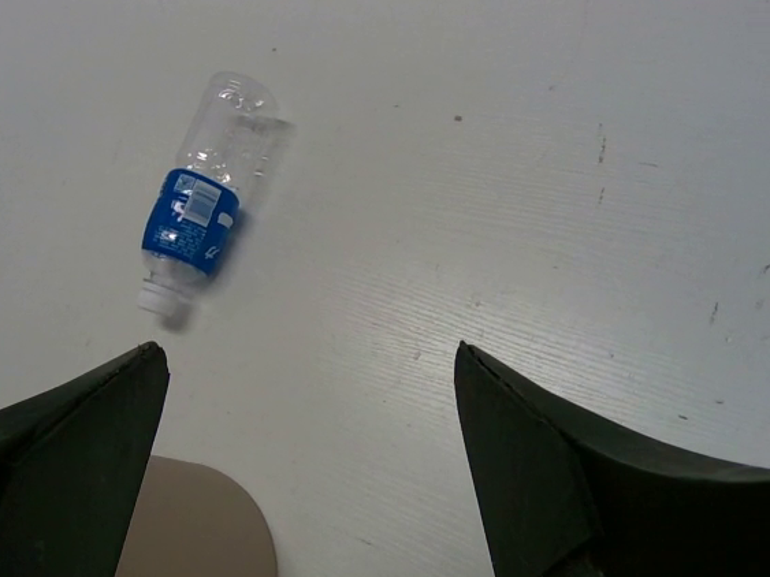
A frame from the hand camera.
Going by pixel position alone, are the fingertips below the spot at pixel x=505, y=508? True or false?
False.
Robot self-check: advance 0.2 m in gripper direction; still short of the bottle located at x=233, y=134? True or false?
True.
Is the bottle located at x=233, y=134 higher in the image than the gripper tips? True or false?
True.
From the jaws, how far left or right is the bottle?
Roughly 0.088 m left for the bottle.
